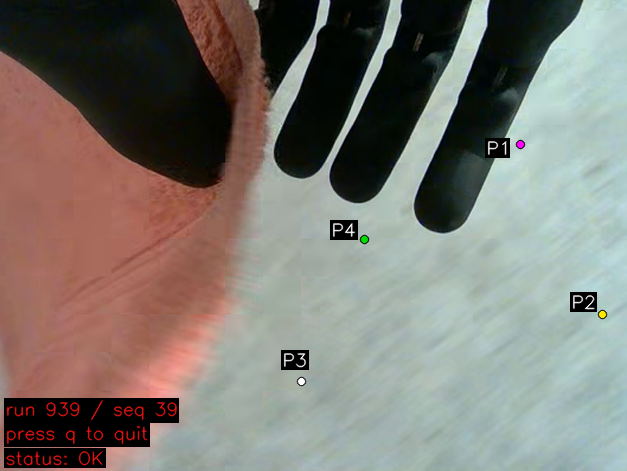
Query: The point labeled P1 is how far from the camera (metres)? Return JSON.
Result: {"estimate_m": 0.555}
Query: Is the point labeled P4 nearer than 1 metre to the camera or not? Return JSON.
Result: {"estimate": true}
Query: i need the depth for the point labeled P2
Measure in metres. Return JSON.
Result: {"estimate_m": 0.563}
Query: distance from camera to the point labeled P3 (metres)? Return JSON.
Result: {"estimate_m": 0.474}
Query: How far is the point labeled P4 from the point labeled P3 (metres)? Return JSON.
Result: {"estimate_m": 0.160}
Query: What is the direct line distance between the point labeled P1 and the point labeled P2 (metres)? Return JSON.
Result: {"estimate_m": 0.223}
